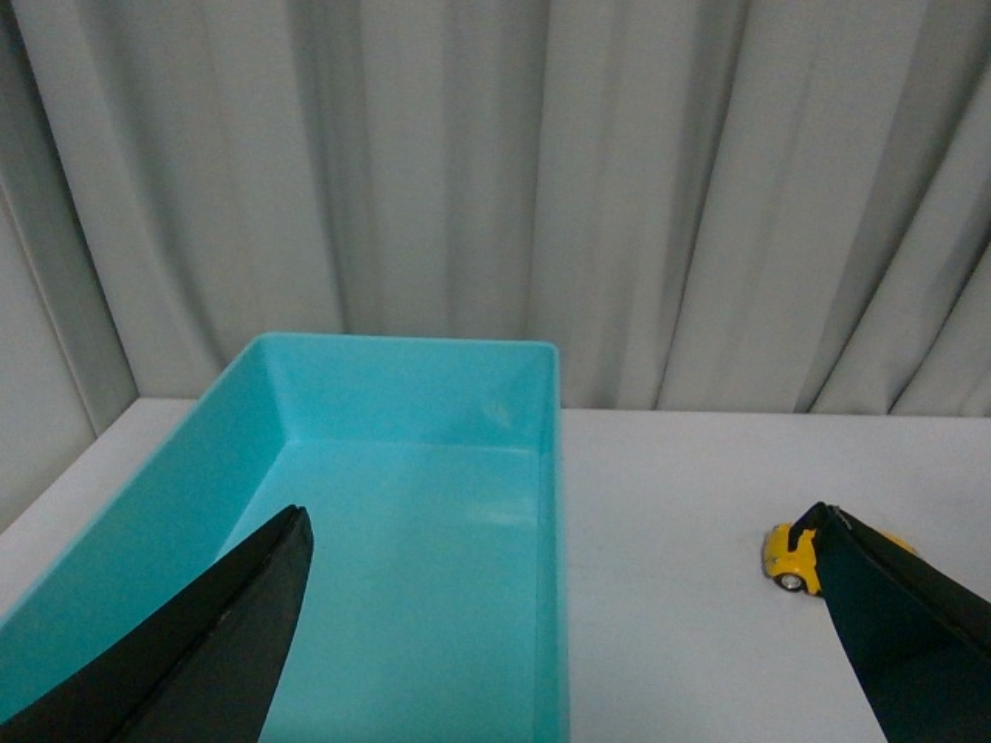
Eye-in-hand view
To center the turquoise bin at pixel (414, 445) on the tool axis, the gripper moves 0.08 m to the left and 0.24 m down.
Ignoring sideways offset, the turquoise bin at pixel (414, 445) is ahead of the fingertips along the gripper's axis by 0.35 m.
